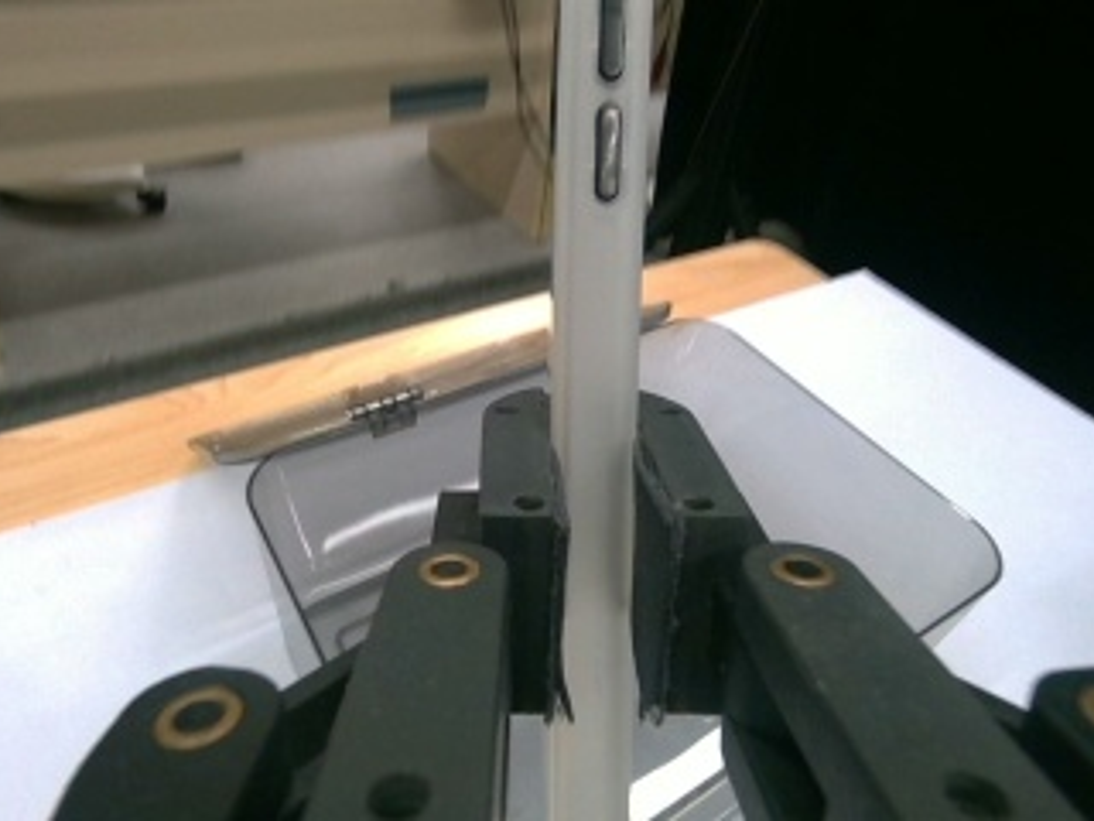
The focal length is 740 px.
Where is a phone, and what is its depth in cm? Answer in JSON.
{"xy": [596, 343], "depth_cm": 9.4}
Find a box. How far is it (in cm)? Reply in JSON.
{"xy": [808, 497], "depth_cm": 33.0}
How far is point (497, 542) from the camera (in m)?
0.08
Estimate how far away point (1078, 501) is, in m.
0.42
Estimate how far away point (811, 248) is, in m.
1.39
